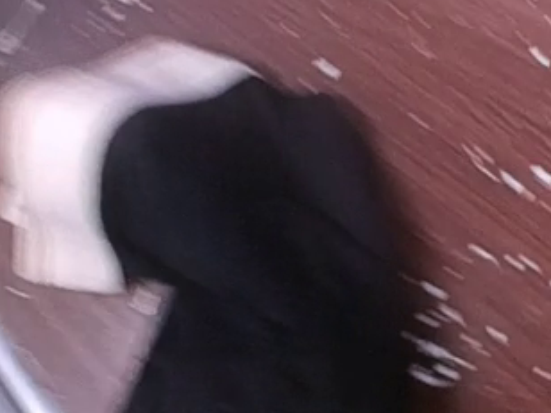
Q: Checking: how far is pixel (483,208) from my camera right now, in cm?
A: It's 17.3cm away.
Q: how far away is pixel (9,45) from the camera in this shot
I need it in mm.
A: It's about 284mm away.
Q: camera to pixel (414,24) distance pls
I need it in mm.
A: Depth: 202mm.
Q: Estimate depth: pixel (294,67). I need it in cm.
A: I'd say 21.4cm.
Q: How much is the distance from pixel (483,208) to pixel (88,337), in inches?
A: That's roughly 5.7in.
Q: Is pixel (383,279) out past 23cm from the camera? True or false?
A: False
